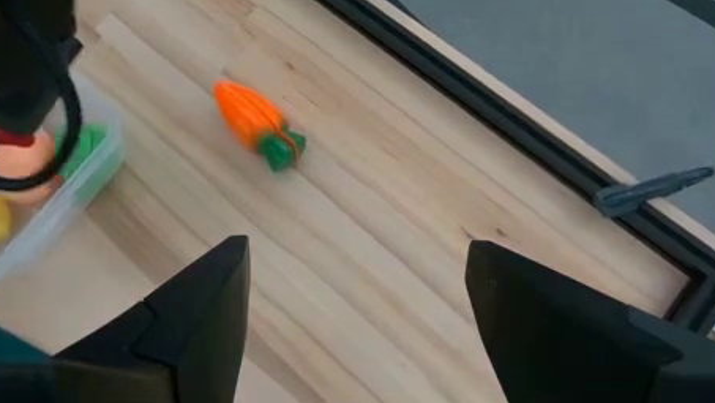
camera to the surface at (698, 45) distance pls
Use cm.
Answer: ~138.1cm
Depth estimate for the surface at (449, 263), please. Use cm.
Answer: ~40.9cm
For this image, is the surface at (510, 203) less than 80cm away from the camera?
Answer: Yes
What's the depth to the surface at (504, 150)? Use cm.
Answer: ~43.3cm
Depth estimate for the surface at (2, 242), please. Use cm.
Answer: ~39.8cm
